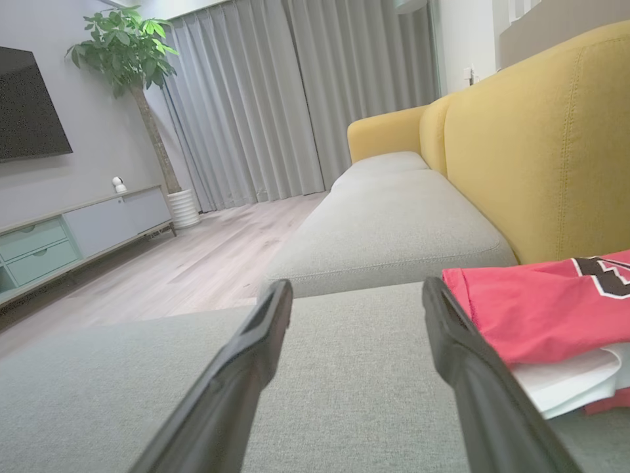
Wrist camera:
### Need depth of the yellow backrest seen at column 588, row 144 from the camera. Use centimeters. Roughly is fine. Don't use digits.
forty-four centimetres

### Need depth of the point at column 585, row 154 from the camera. Use centimeters. Roughly is fine. Don't use digits.
forty-four centimetres

### Need depth of the point at column 556, row 167 from the camera. Use centimeters. Roughly is fine. Don't use digits.
forty-eight centimetres

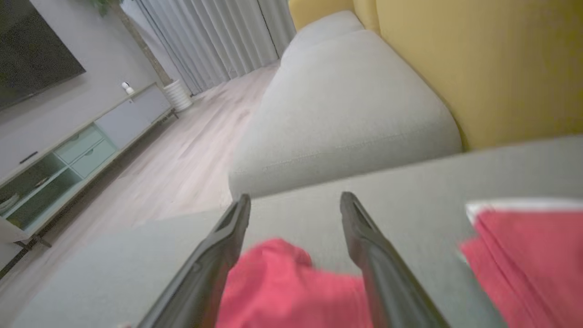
### Need depth of the red cloth seen at column 282, row 282 from the camera. Use centimeters. Roughly is fine. Don't use digits.
nineteen centimetres

### Need depth of the point at column 134, row 84 from the camera. Use centimeters. Roughly is fine. Don't use digits.
two hundred seventy-six centimetres

### Need depth of the point at column 43, row 76 from the camera. Use centimeters. Roughly is fine. Don't use digits.
one hundred eighty centimetres

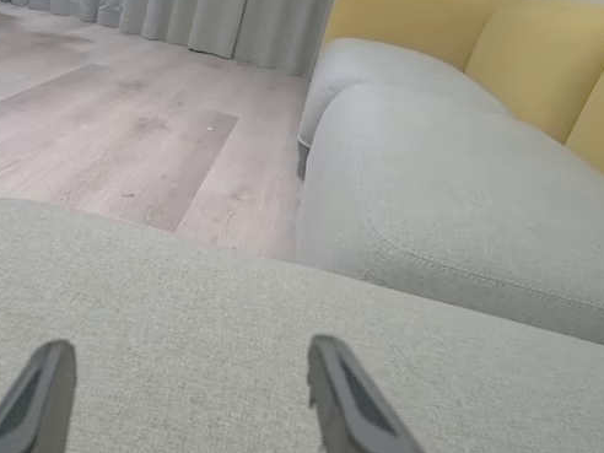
### Need depth of the point at column 50, row 183 from the camera. Use centimeters. Roughly is fine. Don't use digits.
one hundred thirty-eight centimetres

### Need depth of the point at column 336, row 265 from the camera. Use centimeters. Roughly is fine. Don't use digits.
seventy-five centimetres

### Need depth of the point at column 193, row 65 from the camera. Use centimeters. Roughly is fine. Don't use digits.
three hundred twenty-six centimetres

